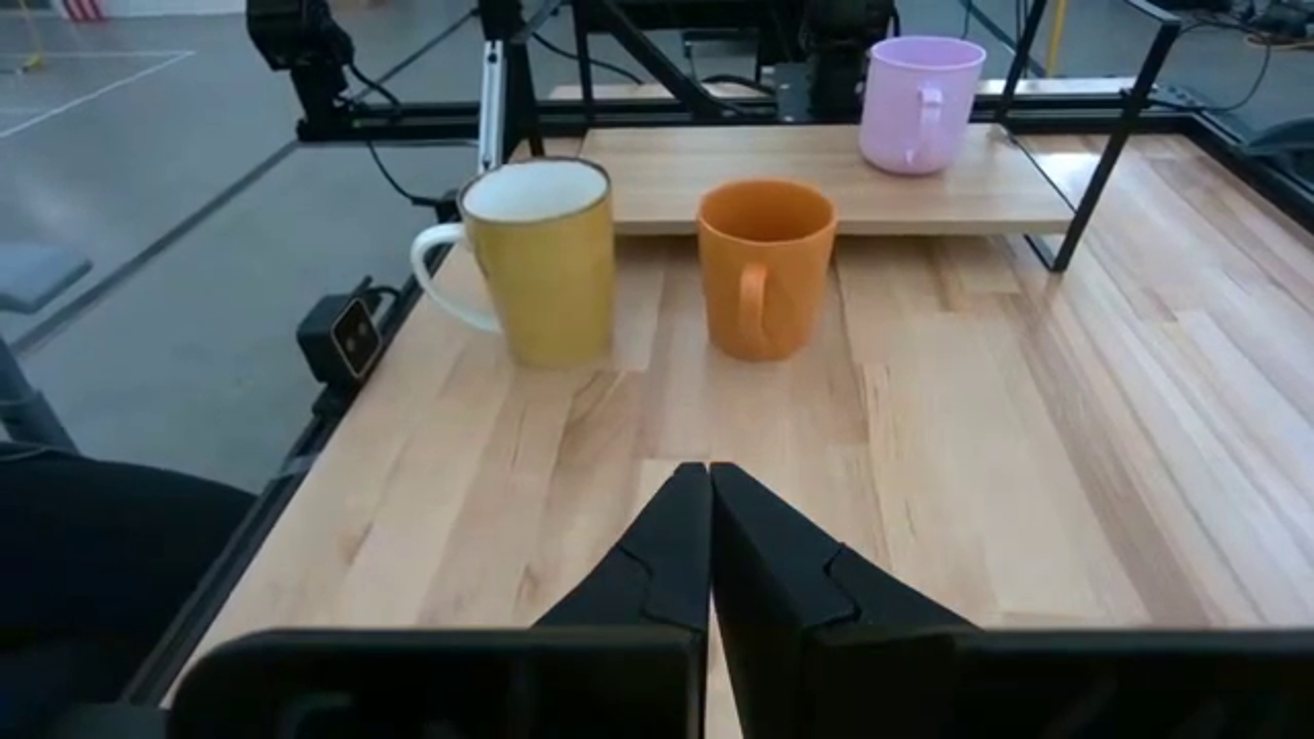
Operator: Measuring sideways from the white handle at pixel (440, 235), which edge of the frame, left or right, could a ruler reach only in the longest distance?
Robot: right
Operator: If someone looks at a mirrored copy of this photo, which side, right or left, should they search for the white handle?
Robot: right
